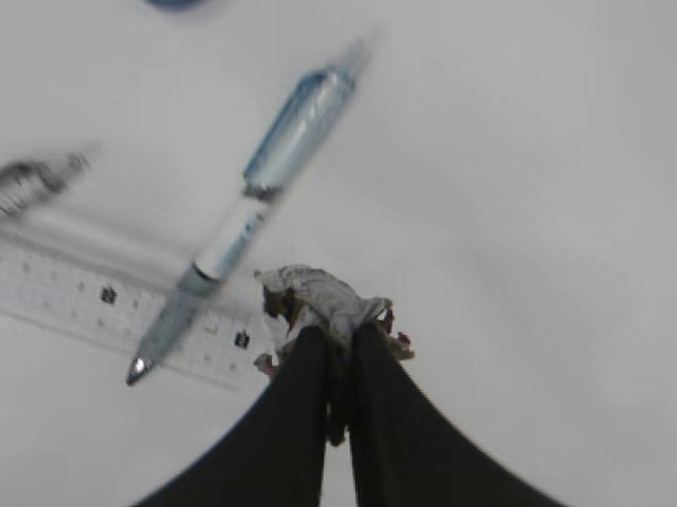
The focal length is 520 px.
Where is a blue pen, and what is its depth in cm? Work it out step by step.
Location: (249, 217)
Edges: (129, 385), (358, 42)
Size in the image = √((358 - 129)² + (385 - 42)²) = 412 px
True size ≈ 15.5 cm
Distance from the camera = focal length · true size / size in the image = 520 · 15.5 / 412 = 19.6 cm
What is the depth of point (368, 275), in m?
0.199
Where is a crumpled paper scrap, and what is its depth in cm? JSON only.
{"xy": [324, 298], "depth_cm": 12.8}
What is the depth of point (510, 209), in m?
0.192
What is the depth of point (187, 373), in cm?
19.7
